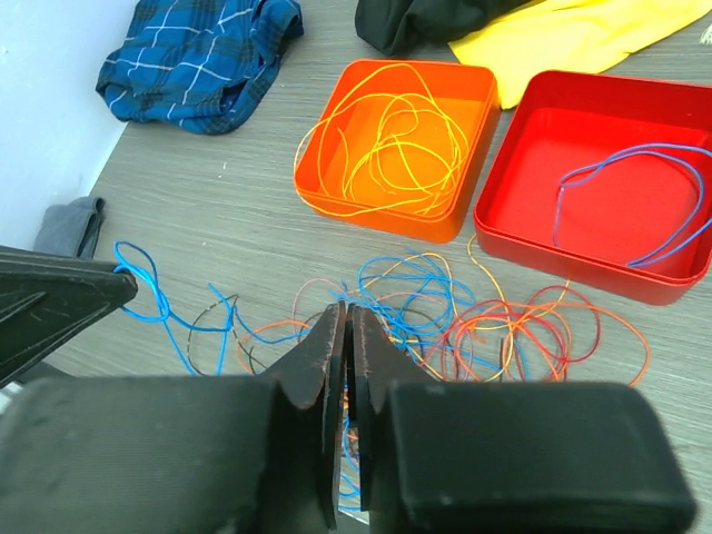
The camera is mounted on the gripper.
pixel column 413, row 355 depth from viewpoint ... 16.6 inches.
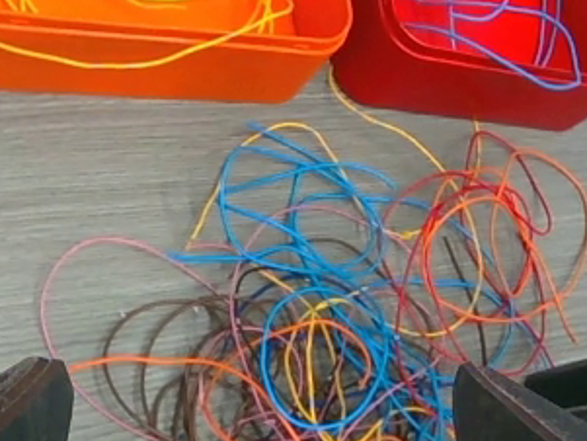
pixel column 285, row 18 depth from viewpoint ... 16.7 inches.
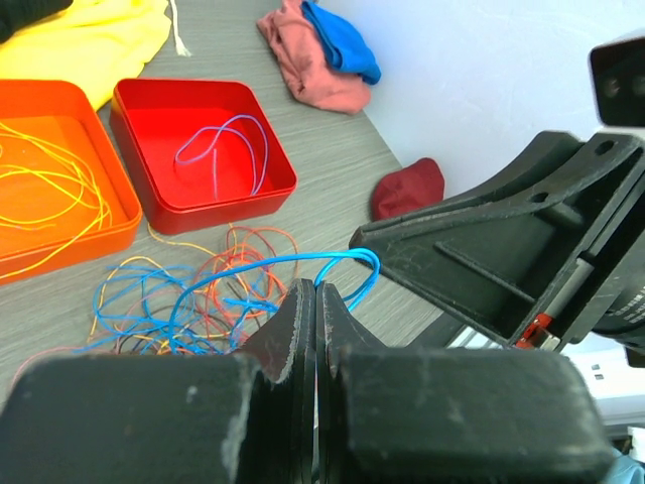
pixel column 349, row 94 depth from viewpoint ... 28.5 inches.
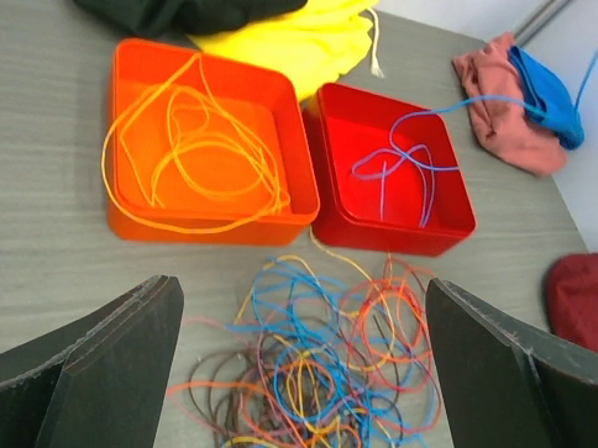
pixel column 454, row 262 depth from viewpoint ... 23.2 inches.
